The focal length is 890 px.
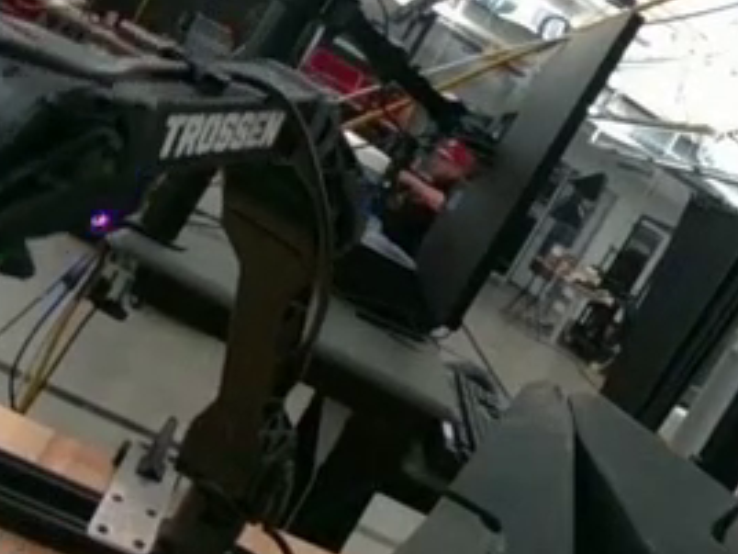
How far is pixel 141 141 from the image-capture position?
0.33 m

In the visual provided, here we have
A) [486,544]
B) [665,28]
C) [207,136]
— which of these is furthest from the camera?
[665,28]

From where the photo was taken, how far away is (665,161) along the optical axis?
4.72 m

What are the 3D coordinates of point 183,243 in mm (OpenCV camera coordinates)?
(-223, -41, 1141)

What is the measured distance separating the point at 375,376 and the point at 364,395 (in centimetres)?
2.7

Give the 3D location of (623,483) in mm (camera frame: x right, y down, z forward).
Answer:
(23, 18, 77)

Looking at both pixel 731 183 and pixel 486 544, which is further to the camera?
pixel 731 183

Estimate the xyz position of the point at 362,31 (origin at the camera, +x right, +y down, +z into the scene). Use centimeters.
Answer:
(-0.5, -30.9, 113.6)

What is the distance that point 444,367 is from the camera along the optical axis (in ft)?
4.21

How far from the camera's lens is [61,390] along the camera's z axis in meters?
2.79

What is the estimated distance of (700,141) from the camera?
15.278ft

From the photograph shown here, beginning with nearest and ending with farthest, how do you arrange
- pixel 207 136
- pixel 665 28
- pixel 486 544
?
pixel 486 544
pixel 207 136
pixel 665 28

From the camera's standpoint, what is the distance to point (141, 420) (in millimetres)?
2836

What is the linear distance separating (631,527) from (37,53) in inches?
11.17

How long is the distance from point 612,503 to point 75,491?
75.4 centimetres

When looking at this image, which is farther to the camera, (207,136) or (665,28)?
(665,28)

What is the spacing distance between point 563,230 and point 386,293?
3.68 metres

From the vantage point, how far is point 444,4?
16.068ft

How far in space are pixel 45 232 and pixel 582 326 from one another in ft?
15.45

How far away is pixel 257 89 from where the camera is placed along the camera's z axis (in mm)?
427

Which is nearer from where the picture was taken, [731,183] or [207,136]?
[207,136]

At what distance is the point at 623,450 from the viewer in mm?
83

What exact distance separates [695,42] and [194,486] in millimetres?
4414
